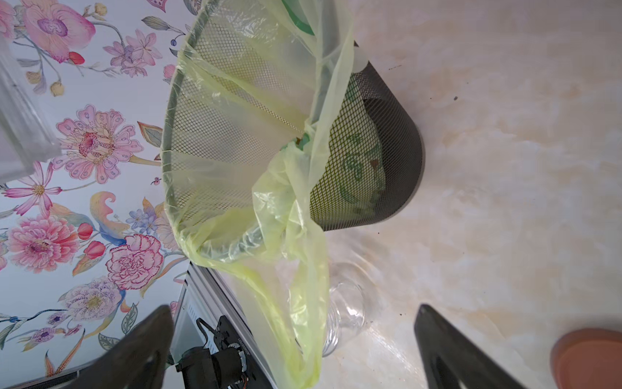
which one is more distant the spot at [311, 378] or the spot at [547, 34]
The spot at [547, 34].
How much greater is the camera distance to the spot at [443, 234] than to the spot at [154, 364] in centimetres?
~24.8 centimeters.
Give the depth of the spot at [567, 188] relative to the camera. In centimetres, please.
~26.9 centimeters.
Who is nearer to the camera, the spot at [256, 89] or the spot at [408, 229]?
The spot at [256, 89].
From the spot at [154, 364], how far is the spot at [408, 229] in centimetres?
~33.5 centimeters.
